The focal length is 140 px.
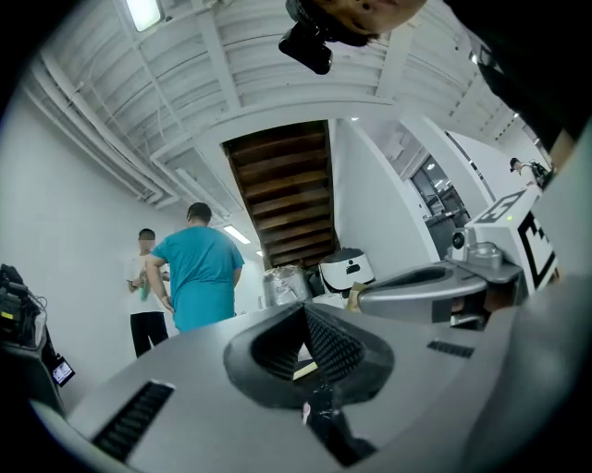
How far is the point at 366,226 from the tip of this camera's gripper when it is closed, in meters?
1.54

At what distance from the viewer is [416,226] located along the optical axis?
2.552 ft

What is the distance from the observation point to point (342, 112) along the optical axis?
1123 millimetres

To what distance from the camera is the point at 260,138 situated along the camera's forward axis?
1373 millimetres

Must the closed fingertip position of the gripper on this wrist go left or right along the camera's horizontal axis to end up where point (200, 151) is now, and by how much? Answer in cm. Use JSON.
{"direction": "left", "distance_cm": 99.2}

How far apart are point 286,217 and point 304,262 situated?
0.86 m

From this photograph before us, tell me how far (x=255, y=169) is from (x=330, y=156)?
90.2 centimetres

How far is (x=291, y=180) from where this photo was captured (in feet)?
5.50

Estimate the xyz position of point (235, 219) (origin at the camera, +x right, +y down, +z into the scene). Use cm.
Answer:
(-131.3, -35.1, 277.1)

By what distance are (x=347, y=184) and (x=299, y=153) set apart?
2.268ft

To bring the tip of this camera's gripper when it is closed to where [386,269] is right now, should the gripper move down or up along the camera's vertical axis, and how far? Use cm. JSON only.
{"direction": "down", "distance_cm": 27.6}

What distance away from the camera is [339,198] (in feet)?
6.53

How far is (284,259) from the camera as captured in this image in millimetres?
2377

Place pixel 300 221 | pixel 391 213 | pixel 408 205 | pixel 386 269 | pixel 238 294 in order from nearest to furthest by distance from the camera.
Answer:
pixel 408 205 < pixel 391 213 < pixel 386 269 < pixel 300 221 < pixel 238 294

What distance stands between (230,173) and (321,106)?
1.22m

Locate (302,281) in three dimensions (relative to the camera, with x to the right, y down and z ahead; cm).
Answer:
(4.7, 47.8, 144.5)

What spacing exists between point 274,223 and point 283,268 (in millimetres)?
733

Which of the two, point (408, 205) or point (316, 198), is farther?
point (316, 198)

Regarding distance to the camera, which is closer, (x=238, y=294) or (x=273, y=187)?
(x=273, y=187)

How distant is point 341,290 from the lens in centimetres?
125.8

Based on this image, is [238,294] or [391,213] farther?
[238,294]

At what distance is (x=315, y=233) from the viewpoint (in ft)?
7.51

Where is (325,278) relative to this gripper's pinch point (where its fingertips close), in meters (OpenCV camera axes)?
(0.276, 0.401, 1.344)

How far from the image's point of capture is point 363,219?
147.2 cm

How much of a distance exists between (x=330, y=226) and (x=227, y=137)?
69.72 inches

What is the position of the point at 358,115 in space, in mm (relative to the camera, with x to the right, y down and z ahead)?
(642, -1306, 1163)

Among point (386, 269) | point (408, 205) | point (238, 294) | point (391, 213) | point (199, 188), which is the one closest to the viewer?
point (408, 205)
